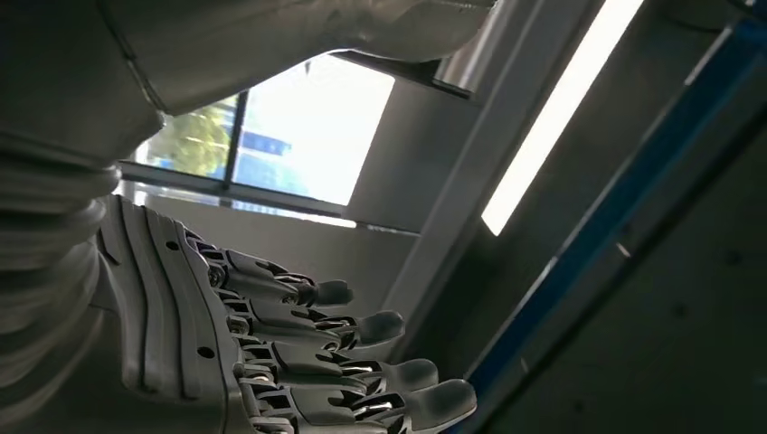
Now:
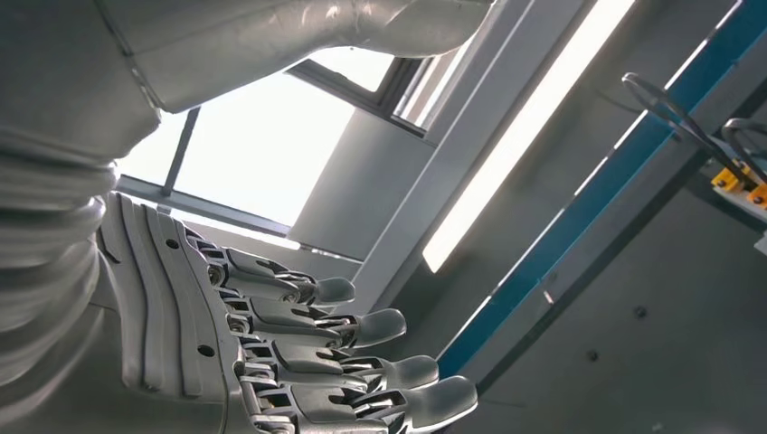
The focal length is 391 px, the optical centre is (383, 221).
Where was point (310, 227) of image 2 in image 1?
[364, 205]
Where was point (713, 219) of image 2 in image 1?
out of view
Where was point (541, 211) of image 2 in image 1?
[605, 160]
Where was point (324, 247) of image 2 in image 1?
[379, 223]
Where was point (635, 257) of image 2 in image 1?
[722, 197]
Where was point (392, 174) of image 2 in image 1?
[440, 142]
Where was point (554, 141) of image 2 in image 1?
[615, 83]
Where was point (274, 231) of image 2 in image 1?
[330, 211]
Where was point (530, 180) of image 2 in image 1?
[590, 129]
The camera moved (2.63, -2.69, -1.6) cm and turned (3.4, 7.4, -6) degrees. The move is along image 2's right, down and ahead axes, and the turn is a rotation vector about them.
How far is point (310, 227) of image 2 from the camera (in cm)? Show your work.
In image 1: (364, 205)
Lens distortion: small
With the camera's turn undone = (364, 205) rotated by (-3.4, -7.4, 6) degrees = (313, 224)
Shift in x = 313 - 310 = 3 px, too small to triangulate
Depth by eye ≈ 269.1 cm
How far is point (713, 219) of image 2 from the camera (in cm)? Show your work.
In image 1: out of view, so can't triangulate
Depth by eye ≈ 166.8 cm
